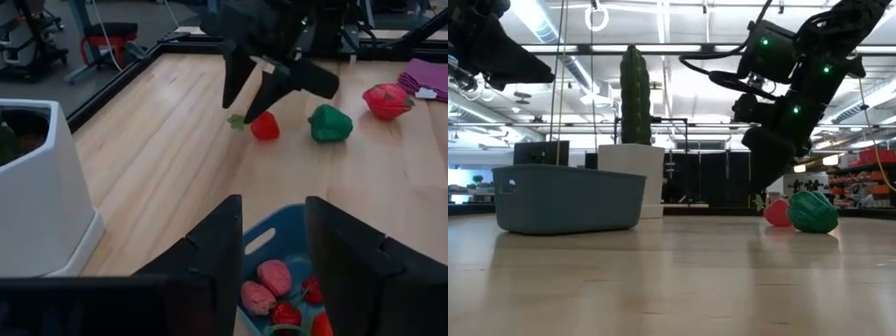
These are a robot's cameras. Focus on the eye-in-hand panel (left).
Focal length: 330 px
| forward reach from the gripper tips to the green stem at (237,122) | 34.8 centimetres |
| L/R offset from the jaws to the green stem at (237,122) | left by 2.1 centimetres |
